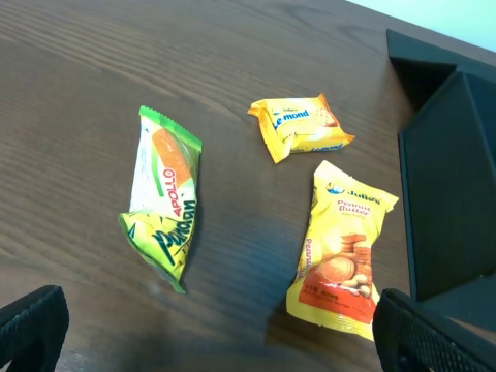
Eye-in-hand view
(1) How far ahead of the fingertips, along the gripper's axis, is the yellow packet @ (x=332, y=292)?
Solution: About 8.0 centimeters
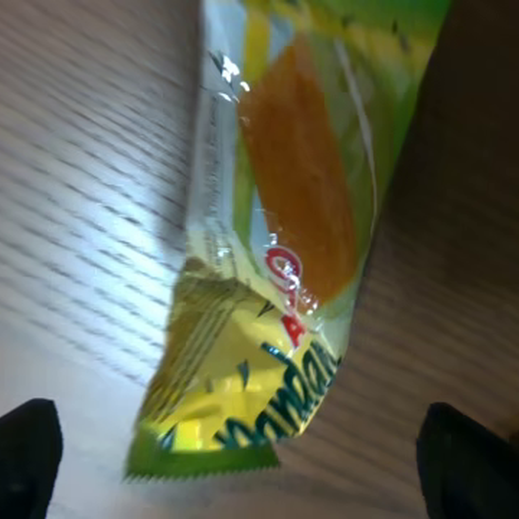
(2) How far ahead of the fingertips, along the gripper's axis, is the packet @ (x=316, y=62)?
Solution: About 1.8 centimeters
